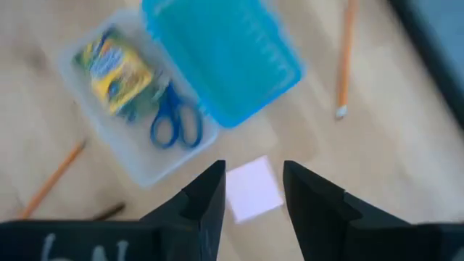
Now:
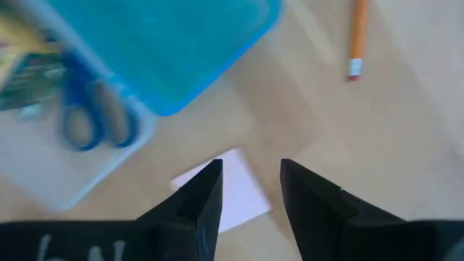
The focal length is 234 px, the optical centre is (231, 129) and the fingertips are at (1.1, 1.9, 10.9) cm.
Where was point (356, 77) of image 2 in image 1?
[342, 117]
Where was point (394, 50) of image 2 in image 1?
[364, 104]
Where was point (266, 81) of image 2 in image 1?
[288, 116]
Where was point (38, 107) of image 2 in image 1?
[137, 115]
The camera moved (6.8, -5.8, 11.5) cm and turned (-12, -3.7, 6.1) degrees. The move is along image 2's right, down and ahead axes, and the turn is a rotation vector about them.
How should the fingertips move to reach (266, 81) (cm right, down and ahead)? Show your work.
Same point in image 1: (288, 116)
Lens distortion: small
Corrected for the turn = (288, 116) rotated by (12, 3.7, -6.1) degrees = (302, 58)
Shift in x = 302 - 266 = 36 px
Pixels from centre = 302 - 231 = 71 px
Depth = (focal length * move right - pixels from centre * move ahead) / shift = (234 * 6.8 - 71 * 11.5) / 36 = (1591.2 - 816.5) / 36 = 774.7 / 36 = 21.5 cm
Right of the camera = (x - centre x) * depth / focal length = (266 - 231) * 21.5 / 234 = 3.2 cm
Down from the camera = (y - centre y) * depth / focal length = (81 - 129) * 21.5 / 234 = -4.4 cm
From the fingertips = (right, down, depth) - fingertips = (3.2, -4.4, 21.5) - (1.1, 1.9, 10.9) = (2.1, -6.3, 10.6) cm
Would the fingertips close on that exact spot? no
